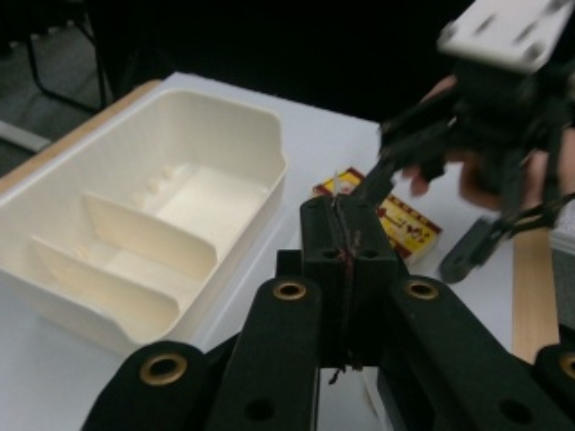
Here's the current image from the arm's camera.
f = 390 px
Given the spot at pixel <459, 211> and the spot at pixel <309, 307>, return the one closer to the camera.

the spot at pixel <309, 307>

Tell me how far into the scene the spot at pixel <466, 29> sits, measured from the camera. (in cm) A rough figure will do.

21 centimetres

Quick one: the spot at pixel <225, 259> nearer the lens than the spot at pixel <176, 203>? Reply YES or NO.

YES

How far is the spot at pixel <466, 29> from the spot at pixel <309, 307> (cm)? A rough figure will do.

21 centimetres

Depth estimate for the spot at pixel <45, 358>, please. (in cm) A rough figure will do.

29 centimetres

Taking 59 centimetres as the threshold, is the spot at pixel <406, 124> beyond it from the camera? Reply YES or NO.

NO

